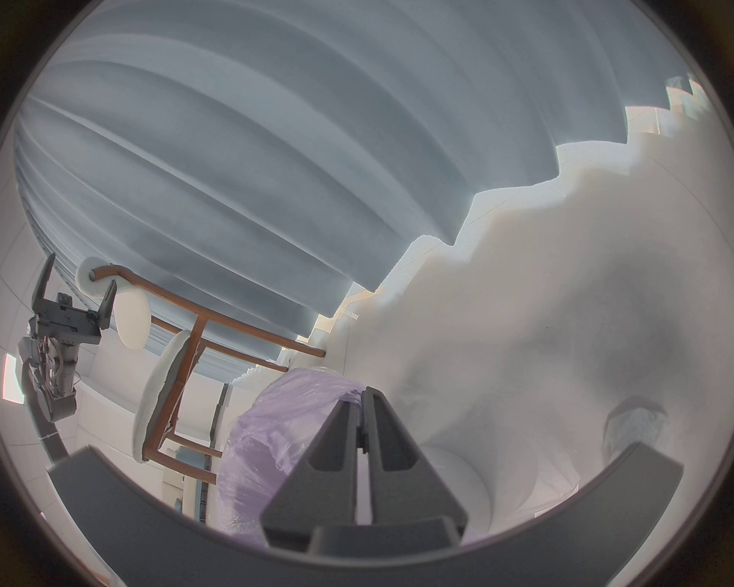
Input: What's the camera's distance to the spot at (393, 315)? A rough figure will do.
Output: Approximately 0.46 m.
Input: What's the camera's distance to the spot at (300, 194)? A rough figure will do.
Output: Approximately 0.34 m.
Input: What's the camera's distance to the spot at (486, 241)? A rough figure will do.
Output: Approximately 0.33 m.
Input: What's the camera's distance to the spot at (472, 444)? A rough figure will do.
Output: Approximately 0.20 m.
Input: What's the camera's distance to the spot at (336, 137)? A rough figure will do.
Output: Approximately 0.23 m.
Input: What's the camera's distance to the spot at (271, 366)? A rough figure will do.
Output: Approximately 0.80 m.
